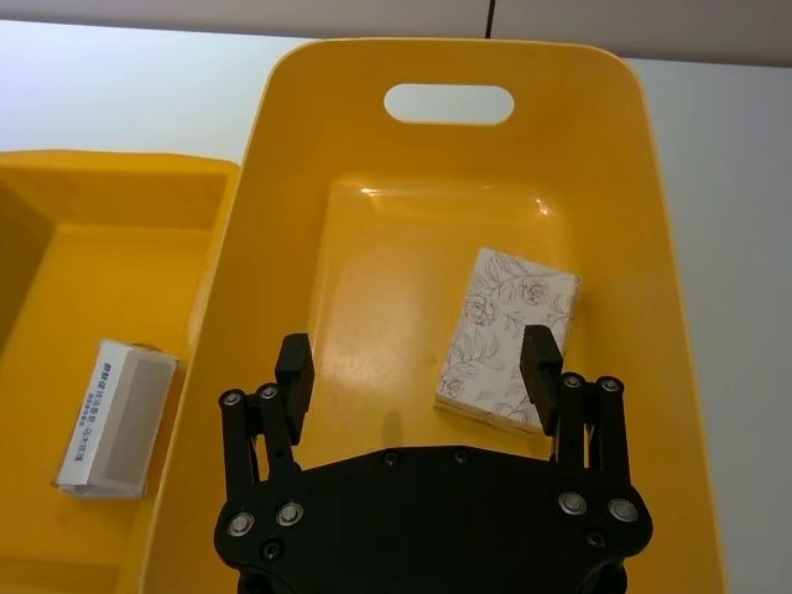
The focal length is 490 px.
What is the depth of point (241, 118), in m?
0.402
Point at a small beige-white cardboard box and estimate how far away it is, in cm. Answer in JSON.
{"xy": [512, 293], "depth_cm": 29.8}
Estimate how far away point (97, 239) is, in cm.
35.3
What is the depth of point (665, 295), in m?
0.210
